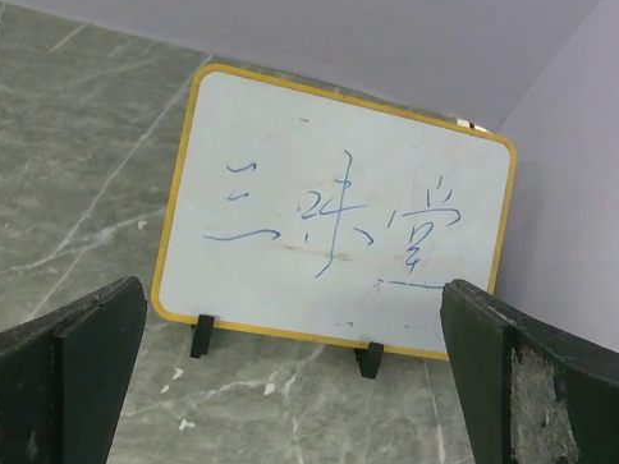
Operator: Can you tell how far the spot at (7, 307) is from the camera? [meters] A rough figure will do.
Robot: I'd say 0.41 meters.
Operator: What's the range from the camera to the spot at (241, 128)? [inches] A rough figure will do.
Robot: It's roughly 16 inches from the lens.
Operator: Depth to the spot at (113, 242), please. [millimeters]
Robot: 463 millimeters.
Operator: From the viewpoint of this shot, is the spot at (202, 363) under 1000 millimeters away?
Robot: yes
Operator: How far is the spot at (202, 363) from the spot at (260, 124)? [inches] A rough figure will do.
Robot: Roughly 8 inches in a straight line.
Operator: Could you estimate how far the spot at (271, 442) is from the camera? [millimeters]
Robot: I'd estimate 409 millimeters.
